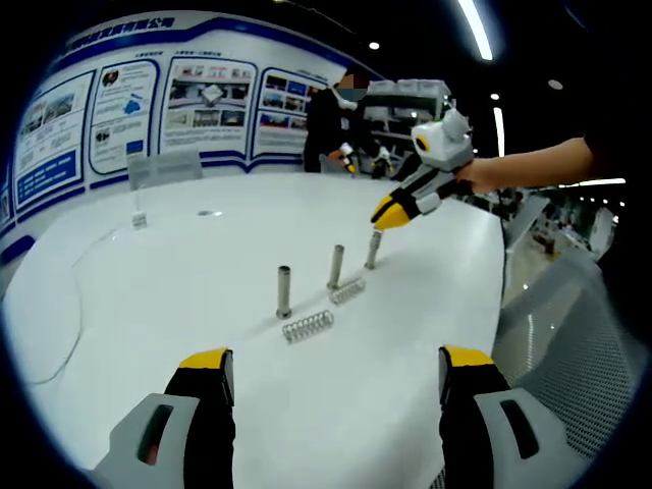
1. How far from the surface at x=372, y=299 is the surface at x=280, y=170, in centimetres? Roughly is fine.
Close to 246cm.
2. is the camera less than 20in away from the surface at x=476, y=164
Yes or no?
yes
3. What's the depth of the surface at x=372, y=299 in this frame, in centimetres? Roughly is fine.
Roughly 27cm.
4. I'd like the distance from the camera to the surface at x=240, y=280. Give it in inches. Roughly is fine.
The camera is 10in from the surface at x=240, y=280.
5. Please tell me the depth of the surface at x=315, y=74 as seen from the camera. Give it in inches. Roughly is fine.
Maybe 81in.
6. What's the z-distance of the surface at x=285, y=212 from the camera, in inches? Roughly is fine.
The camera is 21in from the surface at x=285, y=212.
